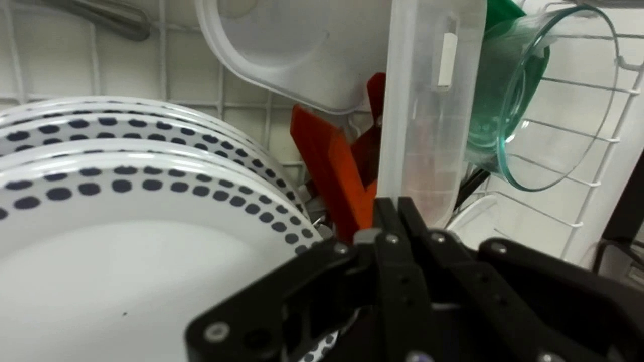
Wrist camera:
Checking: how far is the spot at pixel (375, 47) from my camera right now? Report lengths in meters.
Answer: 0.229
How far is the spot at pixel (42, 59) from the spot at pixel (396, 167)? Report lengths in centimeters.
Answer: 18.8
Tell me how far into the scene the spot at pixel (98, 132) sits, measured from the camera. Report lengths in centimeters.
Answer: 18.2
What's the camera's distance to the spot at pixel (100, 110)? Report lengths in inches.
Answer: 7.3
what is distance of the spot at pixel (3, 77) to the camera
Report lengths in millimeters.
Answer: 185
